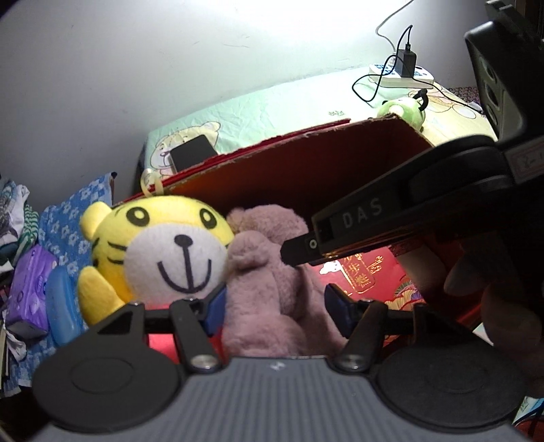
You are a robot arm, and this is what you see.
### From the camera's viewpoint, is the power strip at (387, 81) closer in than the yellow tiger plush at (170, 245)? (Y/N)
N

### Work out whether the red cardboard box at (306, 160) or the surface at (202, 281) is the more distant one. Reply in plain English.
The red cardboard box at (306, 160).

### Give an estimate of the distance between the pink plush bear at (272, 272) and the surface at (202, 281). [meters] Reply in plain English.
They're about 0.043 meters apart.

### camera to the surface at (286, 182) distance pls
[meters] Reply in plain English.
I'd estimate 0.228 meters.

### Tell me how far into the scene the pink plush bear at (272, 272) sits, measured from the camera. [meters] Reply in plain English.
Close to 0.152 meters.

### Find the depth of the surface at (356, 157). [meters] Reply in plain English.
About 0.236 meters.

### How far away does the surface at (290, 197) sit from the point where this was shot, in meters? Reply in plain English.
The camera is 0.243 meters from the surface at (290, 197).

